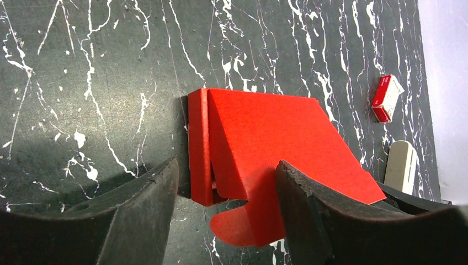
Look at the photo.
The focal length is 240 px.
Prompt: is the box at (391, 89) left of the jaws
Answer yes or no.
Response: no

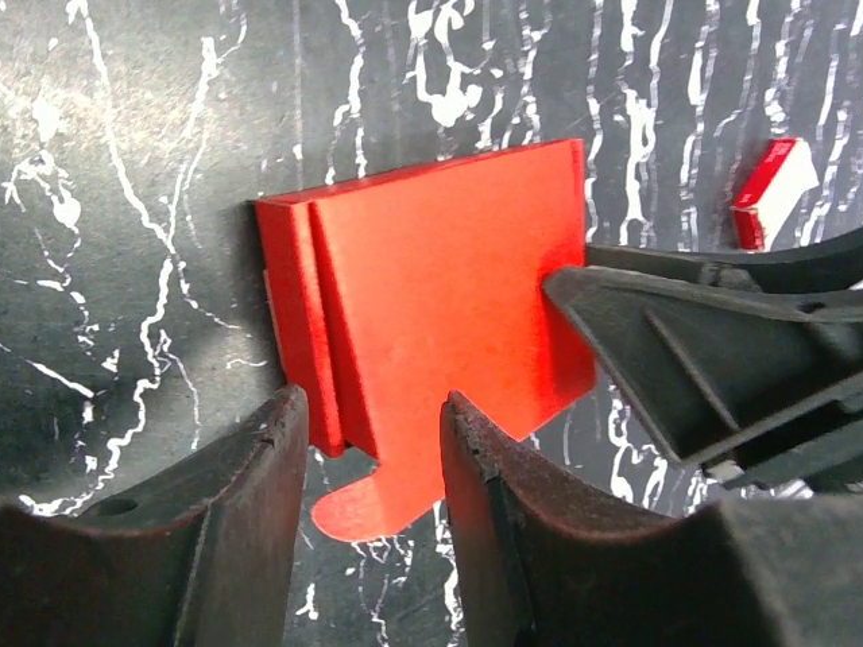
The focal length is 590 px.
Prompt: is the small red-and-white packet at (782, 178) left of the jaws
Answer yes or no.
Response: no

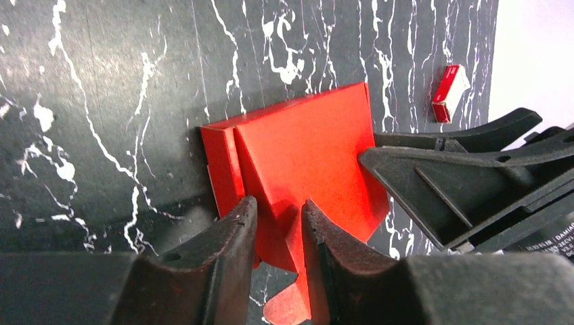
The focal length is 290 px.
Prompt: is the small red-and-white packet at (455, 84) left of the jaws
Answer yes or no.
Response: no

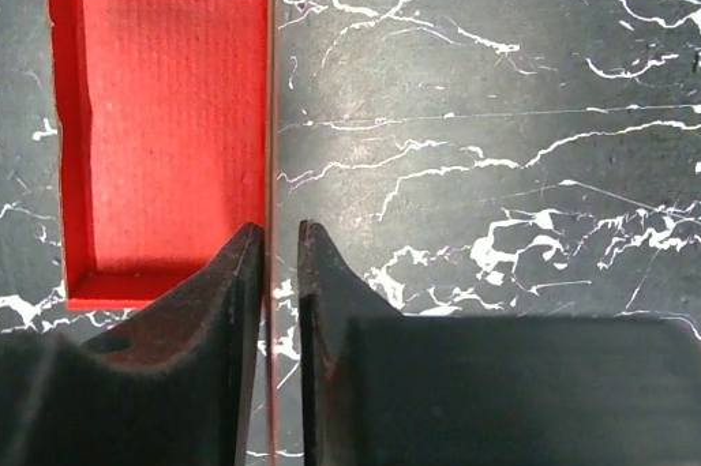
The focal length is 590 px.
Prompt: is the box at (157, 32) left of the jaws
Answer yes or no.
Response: yes

